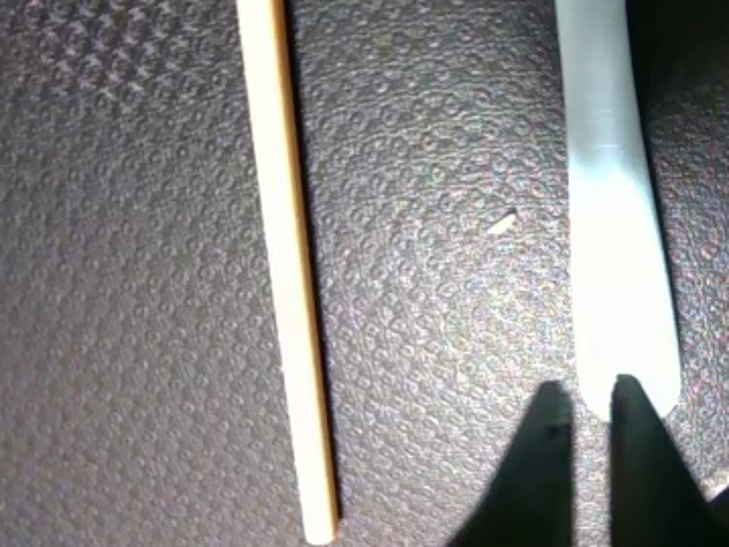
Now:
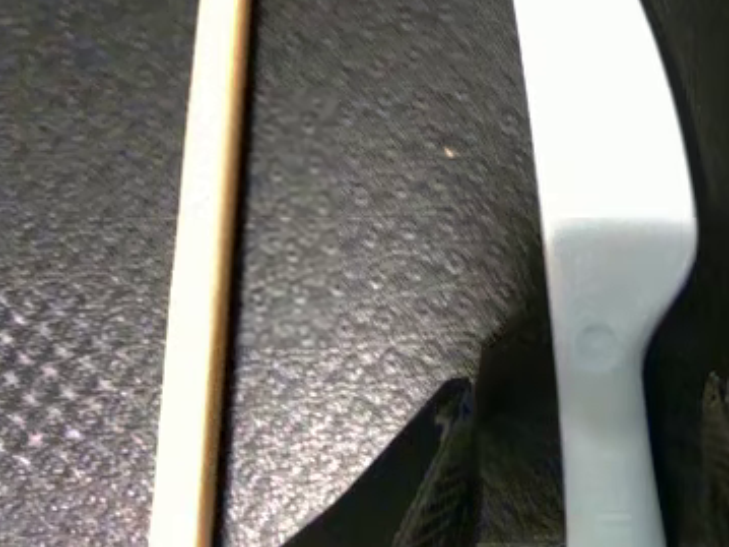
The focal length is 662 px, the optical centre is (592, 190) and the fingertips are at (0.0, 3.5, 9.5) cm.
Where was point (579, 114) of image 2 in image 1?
out of view
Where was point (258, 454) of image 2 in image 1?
[325, 79]
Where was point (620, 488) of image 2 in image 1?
[606, 90]
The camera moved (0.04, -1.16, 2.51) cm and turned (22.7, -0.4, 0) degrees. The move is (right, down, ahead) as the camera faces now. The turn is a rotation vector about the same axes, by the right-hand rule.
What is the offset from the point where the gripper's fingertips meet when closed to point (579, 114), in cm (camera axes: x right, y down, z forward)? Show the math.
Match in image 1: out of view, so can't triangulate
Depth by eye ~ 10.0 cm
Right of the camera = (x - centre x) * depth / focal length = (579 - 592) * 10.0 / 662 = -0.2 cm
Down from the camera = (y - centre y) * depth / focal length = (114 - 190) * 10.0 / 662 = -1.1 cm
From the fingertips = (right, down, depth) - fingertips = (-0.2, -1.1, 10.0) - (0.0, 3.5, 9.5) = (-0.2, -4.6, 0.5) cm
Is that point where the fingertips would close? no
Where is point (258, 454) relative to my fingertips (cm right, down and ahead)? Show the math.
Match in image 1: (325, 79)
Lens distortion: small
Corrected for the turn = (325, 79) rotated by (-22.7, 0.4, 0) degrees = (327, 345)
Parallax in y = 345 - 454 = -109 px
Pixels from centre = 345 - 190 = 155 px
Depth = (focal length * move down - pixels from centre * move ahead) / parallax = (662 * (-1.16) - 155 * 2.51) / (-109) = (-767.92 - 389.05) / (-109) = -1156.97 / (-109) = 10.6 cm
Right of the camera = (x - centre x) * depth / focal length = (258 - 592) * 10.6 / 662 = -5.3 cm
Down from the camera = (y - centre y) * depth / focal length = (454 - 190) * 10.6 / 662 = 4.2 cm
From the fingertips = (right, down, depth) - fingertips = (-5.3, 4.2, 10.6) - (0.0, 3.5, 9.5) = (-5.3, 0.7, 1.1) cm
Is that point where the fingertips would close? no
